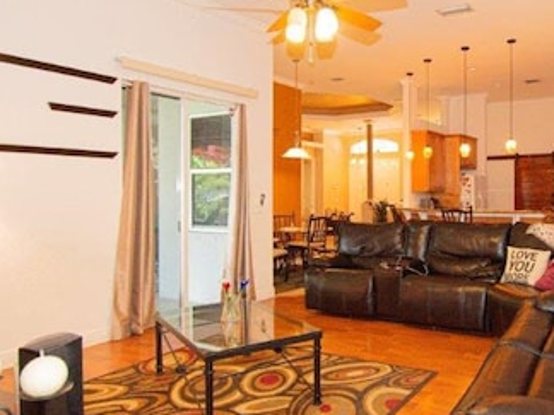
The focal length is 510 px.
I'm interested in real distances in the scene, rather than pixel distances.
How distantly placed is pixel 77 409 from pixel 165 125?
4.58 m

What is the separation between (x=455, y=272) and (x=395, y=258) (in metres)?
0.68

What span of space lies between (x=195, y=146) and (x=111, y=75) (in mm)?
1317

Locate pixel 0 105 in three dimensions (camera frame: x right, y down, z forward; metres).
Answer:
(-1.88, -0.73, 4.02)

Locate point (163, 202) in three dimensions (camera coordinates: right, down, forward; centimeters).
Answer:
(-116, -6, 579)

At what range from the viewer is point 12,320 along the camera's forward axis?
4152 millimetres

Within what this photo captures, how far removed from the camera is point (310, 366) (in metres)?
3.70

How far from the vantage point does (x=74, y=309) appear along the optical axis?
449cm

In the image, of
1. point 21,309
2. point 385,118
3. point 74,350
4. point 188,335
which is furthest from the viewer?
point 385,118

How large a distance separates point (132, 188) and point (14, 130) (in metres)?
0.98

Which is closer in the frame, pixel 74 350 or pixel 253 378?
pixel 74 350

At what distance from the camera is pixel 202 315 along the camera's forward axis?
3751 mm

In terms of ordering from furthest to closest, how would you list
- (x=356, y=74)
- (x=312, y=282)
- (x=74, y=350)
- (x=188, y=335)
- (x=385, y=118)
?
(x=385, y=118), (x=356, y=74), (x=312, y=282), (x=188, y=335), (x=74, y=350)

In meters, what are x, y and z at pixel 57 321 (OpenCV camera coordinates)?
(-1.64, 0.88, 4.39)

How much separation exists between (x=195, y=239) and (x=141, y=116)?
5.49ft

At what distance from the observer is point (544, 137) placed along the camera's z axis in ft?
29.9

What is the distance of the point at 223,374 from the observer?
360 centimetres

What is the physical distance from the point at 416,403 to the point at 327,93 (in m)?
7.14

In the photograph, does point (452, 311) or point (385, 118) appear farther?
point (385, 118)

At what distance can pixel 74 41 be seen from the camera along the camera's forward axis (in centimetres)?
440

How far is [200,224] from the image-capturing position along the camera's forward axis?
5900 mm

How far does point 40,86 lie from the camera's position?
166 inches

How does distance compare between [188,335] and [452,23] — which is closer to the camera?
[188,335]
